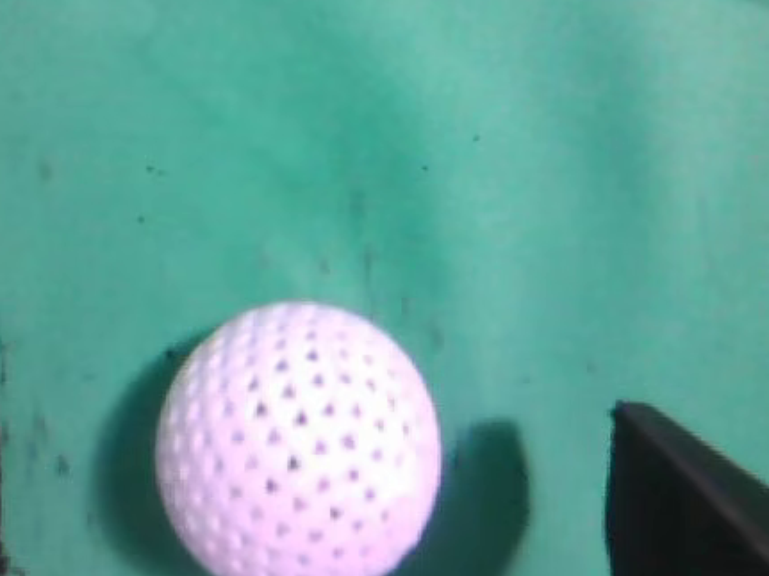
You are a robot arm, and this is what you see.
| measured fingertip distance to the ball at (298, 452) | 1.0 cm. |
